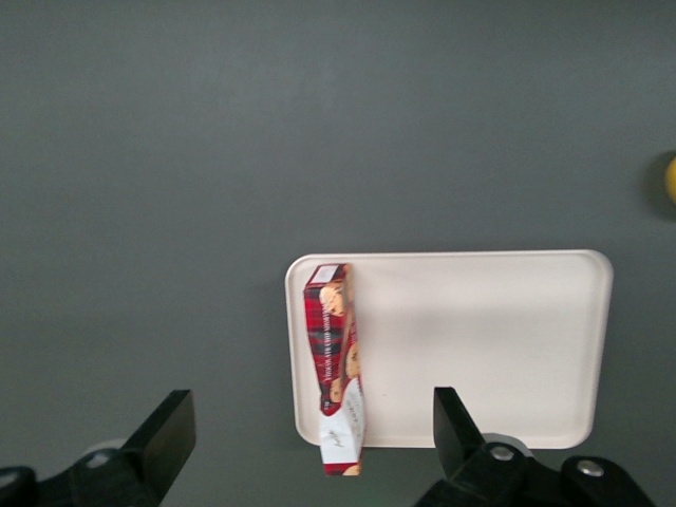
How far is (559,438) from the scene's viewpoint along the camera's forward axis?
51.2 cm

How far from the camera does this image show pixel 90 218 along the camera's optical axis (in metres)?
0.479

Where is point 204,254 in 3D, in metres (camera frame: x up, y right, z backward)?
(0.006, -0.161, -0.481)

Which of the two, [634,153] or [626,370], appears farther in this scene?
[626,370]

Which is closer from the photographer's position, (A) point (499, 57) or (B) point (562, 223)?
(A) point (499, 57)

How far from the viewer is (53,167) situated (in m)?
0.466

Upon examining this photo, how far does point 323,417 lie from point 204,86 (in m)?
0.369

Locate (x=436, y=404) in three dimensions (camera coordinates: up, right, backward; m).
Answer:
(-0.050, 0.033, -0.140)

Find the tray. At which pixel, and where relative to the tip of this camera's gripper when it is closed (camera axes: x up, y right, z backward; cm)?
(486, 338), offset (-4.2, 18.5, -32.3)

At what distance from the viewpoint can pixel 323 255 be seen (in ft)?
1.544

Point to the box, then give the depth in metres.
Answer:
(336, 360), 0.403 metres

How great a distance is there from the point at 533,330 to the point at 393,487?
28.1 centimetres

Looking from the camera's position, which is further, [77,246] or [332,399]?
[77,246]

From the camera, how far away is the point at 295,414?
52.5 cm

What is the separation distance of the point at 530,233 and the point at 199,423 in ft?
1.565

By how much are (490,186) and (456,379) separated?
0.236 meters

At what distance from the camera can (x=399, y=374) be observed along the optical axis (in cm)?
50.5

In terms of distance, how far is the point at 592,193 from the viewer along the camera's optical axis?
0.433m

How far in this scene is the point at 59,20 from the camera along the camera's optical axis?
425 millimetres
